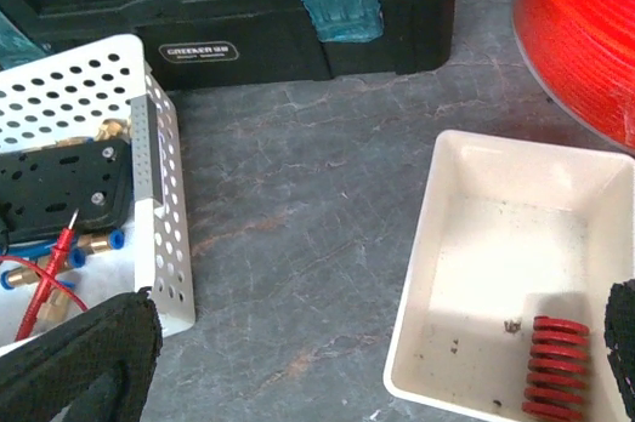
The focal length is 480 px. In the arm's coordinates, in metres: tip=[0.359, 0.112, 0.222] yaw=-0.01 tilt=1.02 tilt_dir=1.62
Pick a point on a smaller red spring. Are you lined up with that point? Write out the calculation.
Smaller red spring: pixel (560, 340)
Spot straight below the gripper: (404, 387)
Gap right in the image ≈ 0.082 m
Gap up in the image ≈ 0.025 m
Image right, in the arm's axes = (cos(yaw), sin(yaw)) = (cos(-0.01), sin(-0.01)) = (1.000, -0.010)
Image up, in the arm's axes = (-sin(yaw), cos(yaw)) = (0.010, 1.000)
Move = gap right × image right + gap up × image up = 0.082 × (1.000, -0.010) + 0.025 × (0.010, 1.000) = (0.082, 0.024) m
New position = tip + move = (0.359, 0.112) + (0.082, 0.024) = (0.441, 0.136) m
Length of the move = √(0.082² + 0.024²) = 0.085 m
Lined up (within 0.02 m)? 0.085 ≥ 0.02, so no
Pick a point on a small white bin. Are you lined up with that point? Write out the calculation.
Small white bin: pixel (528, 229)
Spot straight below the gripper: (404, 387)
Gap right in the image ≈ 0.082 m
Gap up in the image ≈ 0.100 m
Image right, in the arm's axes = (cos(yaw), sin(yaw)) = (cos(-0.01), sin(-0.01)) = (1.000, -0.010)
Image up, in the arm's axes = (-sin(yaw), cos(yaw)) = (0.010, 1.000)
Move = gap right × image right + gap up × image up = 0.082 × (1.000, -0.010) + 0.100 × (0.010, 1.000) = (0.083, 0.099) m
New position = tip + move = (0.359, 0.112) + (0.083, 0.099) = (0.442, 0.211) m
Length of the move = √(0.083² + 0.099²) = 0.129 m
Lined up (within 0.02 m)? 0.129 ≥ 0.02, so no
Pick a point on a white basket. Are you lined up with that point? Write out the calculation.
White basket: pixel (56, 97)
Spot straight below the gripper: (404, 387)
Gap right in the image ≈ -0.264 m
Gap up in the image ≈ 0.207 m
Image right, in the arm's axes = (cos(yaw), sin(yaw)) = (cos(-0.01), sin(-0.01)) = (1.000, -0.010)
Image up, in the arm's axes = (-sin(yaw), cos(yaw)) = (0.010, 1.000)
Move = gap right × image right + gap up × image up = -0.264 × (1.000, -0.010) + 0.207 × (0.010, 1.000) = (-0.262, 0.210) m
New position = tip + move = (0.359, 0.112) + (-0.262, 0.210) = (0.097, 0.322) m
Length of the move = √((-0.262)² + 0.210²) = 0.336 m
Lined up (within 0.02 m)? 0.336 ≥ 0.02, so no
